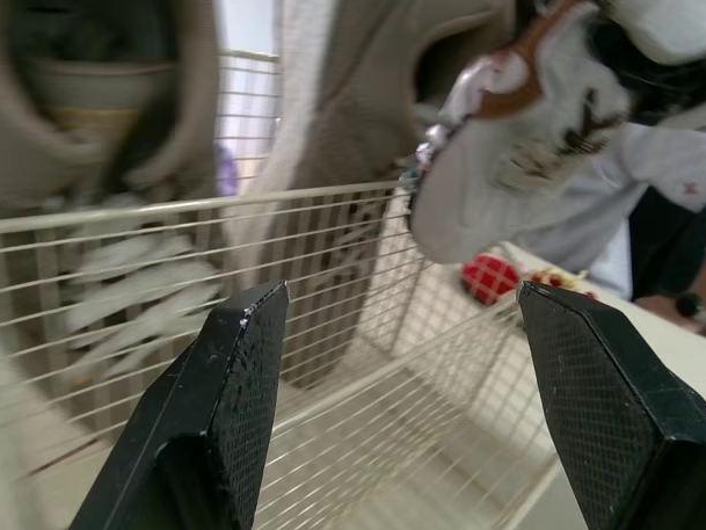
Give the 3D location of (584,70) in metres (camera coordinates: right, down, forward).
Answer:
(0.092, -0.077, 0.177)

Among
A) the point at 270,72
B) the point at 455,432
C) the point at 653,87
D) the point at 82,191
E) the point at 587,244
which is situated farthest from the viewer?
the point at 587,244

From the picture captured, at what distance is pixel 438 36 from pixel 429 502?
0.907 ft

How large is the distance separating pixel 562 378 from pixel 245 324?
0.056 meters

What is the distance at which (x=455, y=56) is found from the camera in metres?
0.219

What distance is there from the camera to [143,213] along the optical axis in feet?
0.504

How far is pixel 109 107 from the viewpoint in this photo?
0.444 feet

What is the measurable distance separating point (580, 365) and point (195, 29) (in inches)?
5.42

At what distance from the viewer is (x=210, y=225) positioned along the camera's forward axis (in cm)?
18.5

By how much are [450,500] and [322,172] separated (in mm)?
232

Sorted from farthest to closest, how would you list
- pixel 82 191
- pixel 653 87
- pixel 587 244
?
1. pixel 587 244
2. pixel 653 87
3. pixel 82 191

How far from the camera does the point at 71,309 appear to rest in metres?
0.162

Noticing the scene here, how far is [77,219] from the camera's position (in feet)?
0.452

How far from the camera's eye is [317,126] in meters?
0.229

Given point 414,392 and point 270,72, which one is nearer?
point 270,72

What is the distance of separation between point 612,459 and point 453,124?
6.64 inches

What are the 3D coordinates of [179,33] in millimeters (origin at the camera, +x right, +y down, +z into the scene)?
(-52, -70, 136)

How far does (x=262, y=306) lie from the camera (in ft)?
0.273

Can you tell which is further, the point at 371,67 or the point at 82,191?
the point at 371,67

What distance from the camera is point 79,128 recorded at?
13.2 centimetres

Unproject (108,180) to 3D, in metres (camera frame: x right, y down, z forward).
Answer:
(-0.077, -0.027, 0.143)

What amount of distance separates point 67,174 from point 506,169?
0.562 ft
